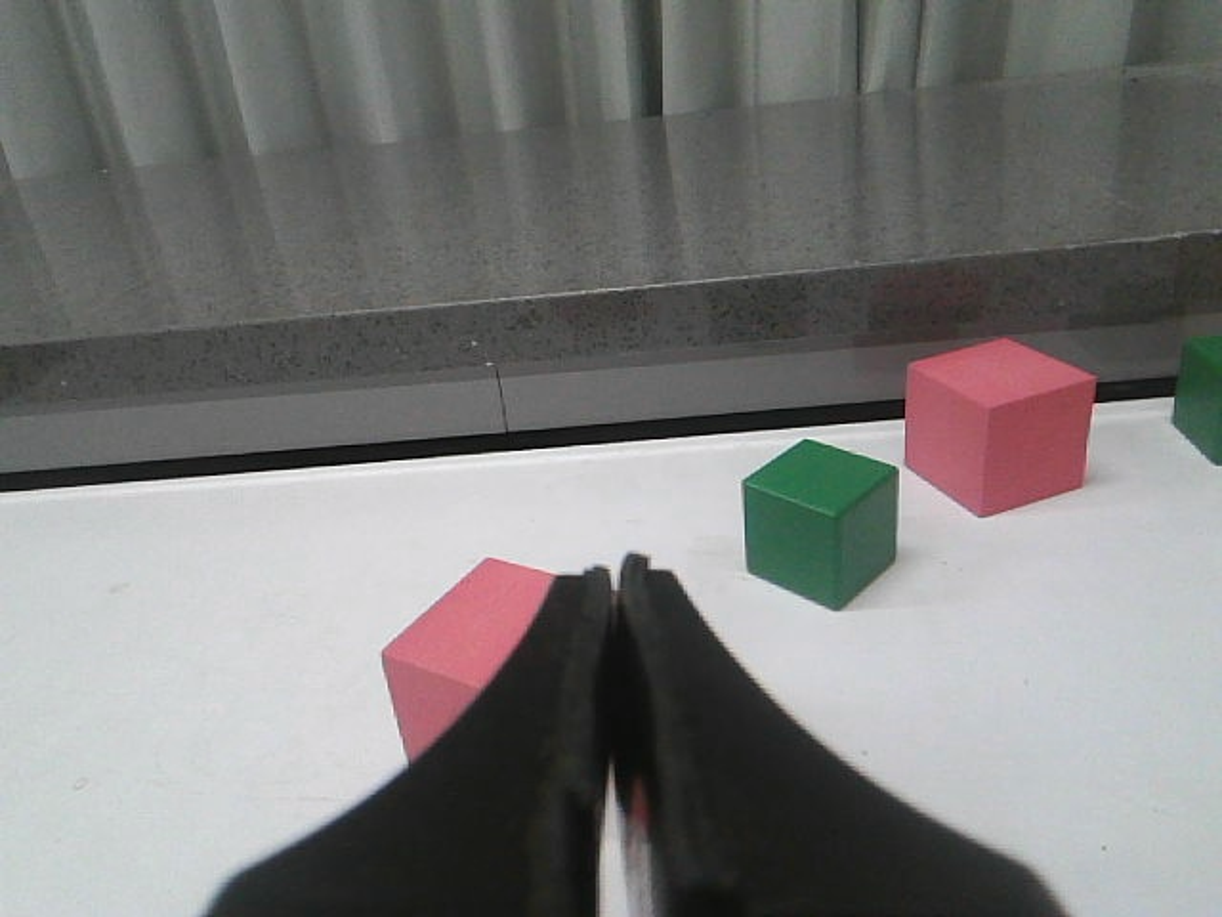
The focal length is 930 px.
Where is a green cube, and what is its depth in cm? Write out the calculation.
Location: (821, 507)
Endpoints: (744, 500), (893, 546)
Apparent size = √((893 − 744)² + (546 − 500)²) = 156 px
True size ≈ 7.0 cm
Depth = focal length × true size ÷ apparent size = 930 × 7.0 ÷ 156 = 41.7 cm
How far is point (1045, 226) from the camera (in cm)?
53.4
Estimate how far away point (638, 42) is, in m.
1.058
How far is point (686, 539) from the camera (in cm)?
46.1
